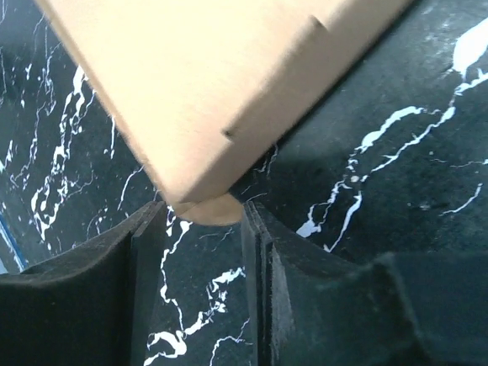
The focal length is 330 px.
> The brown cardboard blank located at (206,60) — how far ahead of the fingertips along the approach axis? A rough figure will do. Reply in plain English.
For the fingertips to be even with the brown cardboard blank located at (206,60), the arm must advance 0.03 meters.
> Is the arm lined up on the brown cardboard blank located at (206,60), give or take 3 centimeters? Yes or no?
no
